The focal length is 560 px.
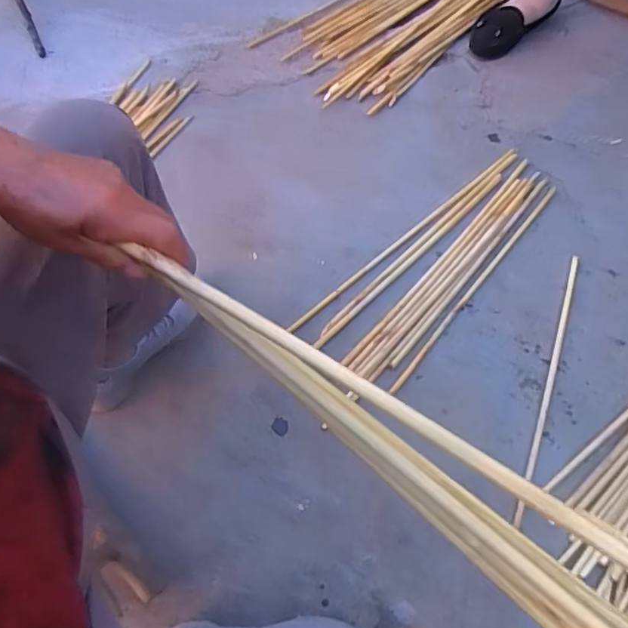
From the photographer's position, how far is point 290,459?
2.463 feet

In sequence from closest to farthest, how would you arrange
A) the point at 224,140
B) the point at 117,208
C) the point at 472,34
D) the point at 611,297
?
the point at 117,208, the point at 611,297, the point at 224,140, the point at 472,34

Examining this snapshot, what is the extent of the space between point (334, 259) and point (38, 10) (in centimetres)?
79.0

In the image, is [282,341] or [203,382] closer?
[282,341]

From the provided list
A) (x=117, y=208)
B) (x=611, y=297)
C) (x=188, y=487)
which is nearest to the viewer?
(x=117, y=208)

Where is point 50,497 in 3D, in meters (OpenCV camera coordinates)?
(-0.167, 0.116, 0.354)

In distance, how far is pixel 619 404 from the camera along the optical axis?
2.594ft

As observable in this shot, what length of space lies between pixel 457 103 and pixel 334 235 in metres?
0.361

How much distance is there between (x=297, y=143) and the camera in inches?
38.18

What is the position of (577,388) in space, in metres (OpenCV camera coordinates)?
(0.370, 0.103, 0.803)

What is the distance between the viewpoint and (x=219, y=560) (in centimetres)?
69.2

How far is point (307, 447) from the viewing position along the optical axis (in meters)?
0.757

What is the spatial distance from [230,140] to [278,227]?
0.200 metres

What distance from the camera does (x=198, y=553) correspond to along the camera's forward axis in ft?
2.262

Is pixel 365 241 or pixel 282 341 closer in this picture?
pixel 282 341

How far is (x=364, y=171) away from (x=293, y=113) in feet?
0.576

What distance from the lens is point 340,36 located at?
3.451 feet

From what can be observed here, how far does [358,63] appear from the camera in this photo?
40.73 inches

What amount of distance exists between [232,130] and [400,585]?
750mm

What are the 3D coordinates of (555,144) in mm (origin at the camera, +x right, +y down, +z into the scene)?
(422, -298, 974)

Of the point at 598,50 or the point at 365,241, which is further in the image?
the point at 598,50

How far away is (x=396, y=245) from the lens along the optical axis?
87.9 cm

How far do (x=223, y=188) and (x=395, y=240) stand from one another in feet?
0.972
